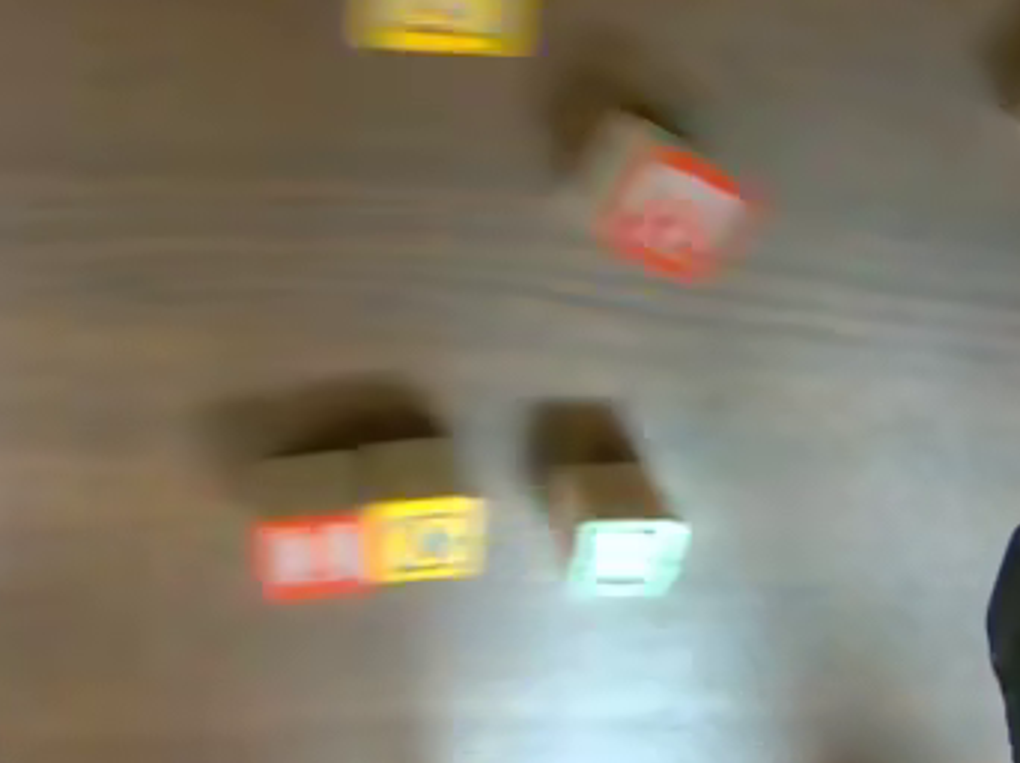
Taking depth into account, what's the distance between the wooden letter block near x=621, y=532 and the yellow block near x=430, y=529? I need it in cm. 5.9 centimeters
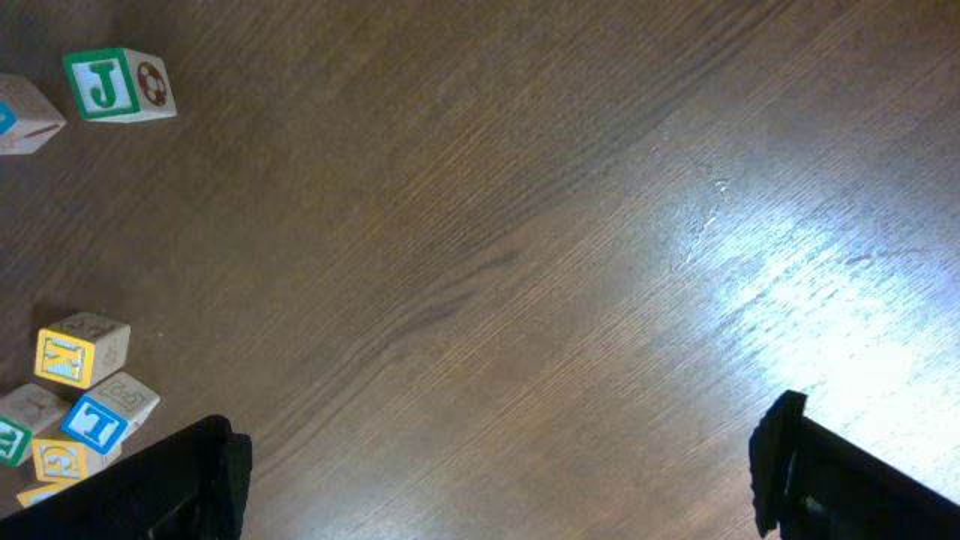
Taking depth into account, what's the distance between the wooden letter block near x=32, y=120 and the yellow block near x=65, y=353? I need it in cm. 12.5 centimeters
